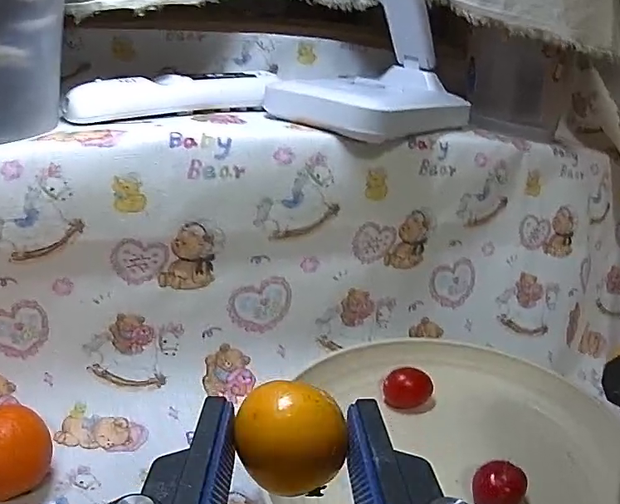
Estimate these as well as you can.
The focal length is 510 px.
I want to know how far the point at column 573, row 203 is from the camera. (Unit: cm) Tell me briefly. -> About 34.6 centimeters from the camera.
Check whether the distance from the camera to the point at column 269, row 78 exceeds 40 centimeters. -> No.
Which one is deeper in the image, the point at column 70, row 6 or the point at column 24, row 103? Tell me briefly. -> The point at column 70, row 6.
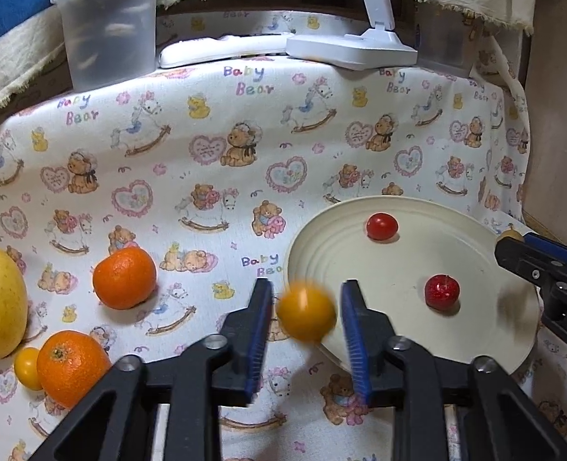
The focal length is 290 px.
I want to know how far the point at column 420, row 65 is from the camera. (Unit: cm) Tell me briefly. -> About 26.1 centimeters from the camera.
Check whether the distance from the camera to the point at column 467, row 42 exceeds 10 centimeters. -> Yes.
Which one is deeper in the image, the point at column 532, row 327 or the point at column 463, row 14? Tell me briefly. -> The point at column 463, row 14.
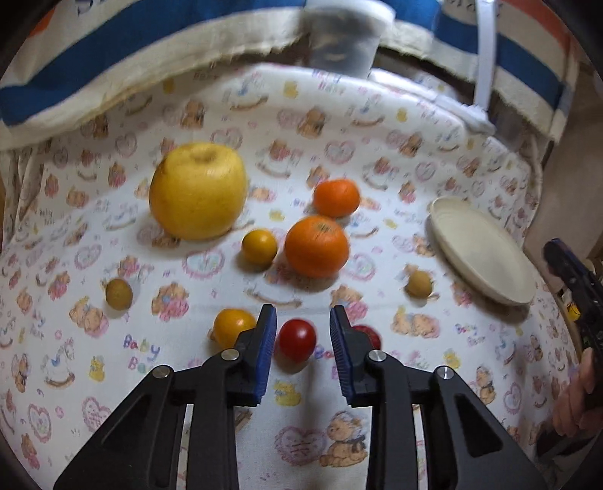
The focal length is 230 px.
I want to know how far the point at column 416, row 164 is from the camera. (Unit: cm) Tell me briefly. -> About 27.3 centimeters from the camera.
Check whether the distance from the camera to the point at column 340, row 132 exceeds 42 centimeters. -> No.
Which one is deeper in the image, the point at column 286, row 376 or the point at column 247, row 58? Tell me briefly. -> The point at column 247, row 58.
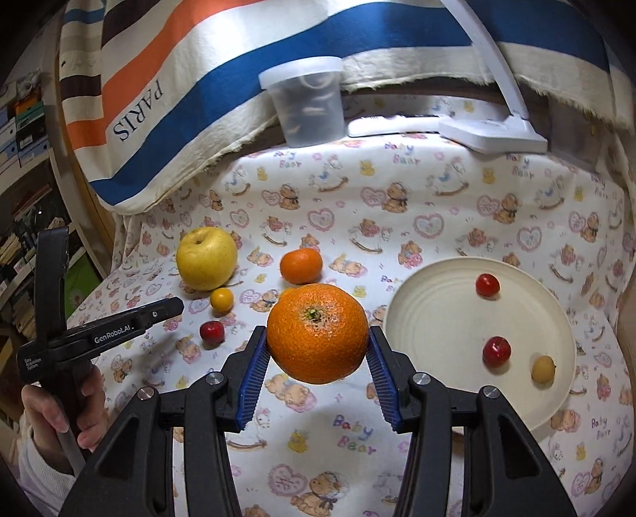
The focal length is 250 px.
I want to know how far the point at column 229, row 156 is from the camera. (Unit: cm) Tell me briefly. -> About 30.2 centimeters from the camera.
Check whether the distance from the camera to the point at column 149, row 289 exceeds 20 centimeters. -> Yes.
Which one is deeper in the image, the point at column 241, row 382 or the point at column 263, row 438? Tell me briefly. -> The point at column 263, row 438.
